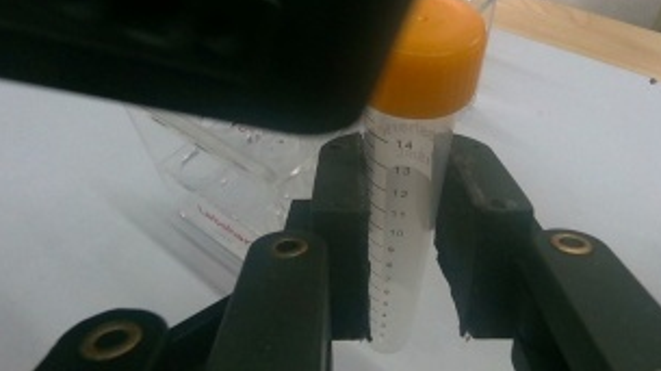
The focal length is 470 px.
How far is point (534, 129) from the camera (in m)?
0.262
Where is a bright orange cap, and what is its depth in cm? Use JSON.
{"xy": [428, 85], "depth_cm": 6.7}
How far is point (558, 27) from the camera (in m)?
0.373
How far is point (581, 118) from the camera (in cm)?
26.8
